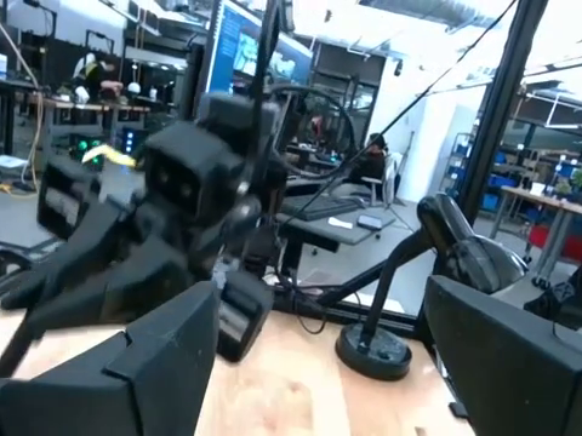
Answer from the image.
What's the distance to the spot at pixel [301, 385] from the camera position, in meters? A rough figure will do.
0.55 m
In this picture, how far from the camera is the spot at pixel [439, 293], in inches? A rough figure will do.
4 in
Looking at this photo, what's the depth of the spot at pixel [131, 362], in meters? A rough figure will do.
0.06 m
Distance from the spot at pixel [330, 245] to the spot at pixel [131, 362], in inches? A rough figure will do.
44 in
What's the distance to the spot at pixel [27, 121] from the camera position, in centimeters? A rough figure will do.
416 cm
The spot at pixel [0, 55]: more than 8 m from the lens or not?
no
